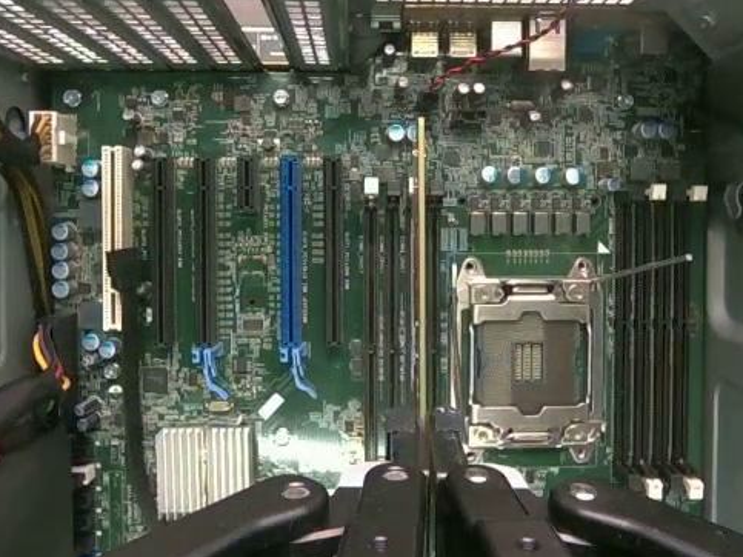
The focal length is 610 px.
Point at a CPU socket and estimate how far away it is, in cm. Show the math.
Position in the image: (526, 342)
Edge pixels: (526, 279), (526, 446)
Span in the image = 446 - 279 = 167 px
Physical span ≈ 8.3 cm
Depth = focal length · physical span / span in the image = 610 · 8.3 / 167 = 30.3 cm
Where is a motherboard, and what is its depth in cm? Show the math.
Position in the image: (368, 245)
Edge pixels: (69, 310), (703, 265)
Span in the image = √((703 - 69)² + (310 - 265)²) = 636 px
Physical span ≈ 31.5 cm
Depth = focal length · physical span / span in the image = 610 · 31.5 / 636 = 30.2 cm
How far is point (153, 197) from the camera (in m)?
0.291
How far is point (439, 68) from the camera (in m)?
0.298
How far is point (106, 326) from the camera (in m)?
0.278
